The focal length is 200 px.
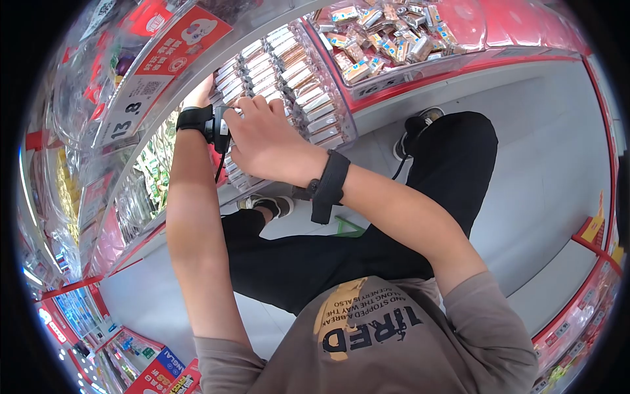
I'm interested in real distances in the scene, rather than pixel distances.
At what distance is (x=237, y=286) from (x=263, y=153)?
31.9 centimetres

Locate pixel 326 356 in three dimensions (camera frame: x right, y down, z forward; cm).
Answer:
(0.1, 19.0, 19.3)

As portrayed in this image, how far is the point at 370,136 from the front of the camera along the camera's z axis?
687 mm

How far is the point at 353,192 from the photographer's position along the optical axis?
0.204 metres

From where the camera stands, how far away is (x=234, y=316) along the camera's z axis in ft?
0.597

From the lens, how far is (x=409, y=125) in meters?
0.501

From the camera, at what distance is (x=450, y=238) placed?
204 mm

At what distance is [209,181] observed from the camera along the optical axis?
22.1 centimetres

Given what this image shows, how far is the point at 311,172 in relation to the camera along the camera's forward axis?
195 millimetres

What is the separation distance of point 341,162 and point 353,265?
229 mm

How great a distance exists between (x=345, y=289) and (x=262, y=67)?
387 millimetres

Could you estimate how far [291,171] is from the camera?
0.197 metres

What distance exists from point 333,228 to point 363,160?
0.277 meters

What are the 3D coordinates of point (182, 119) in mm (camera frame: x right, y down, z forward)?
(-194, -111, 208)

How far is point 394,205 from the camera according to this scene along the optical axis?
0.674ft

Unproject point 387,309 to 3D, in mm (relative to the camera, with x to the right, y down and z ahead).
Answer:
(84, 148, 236)
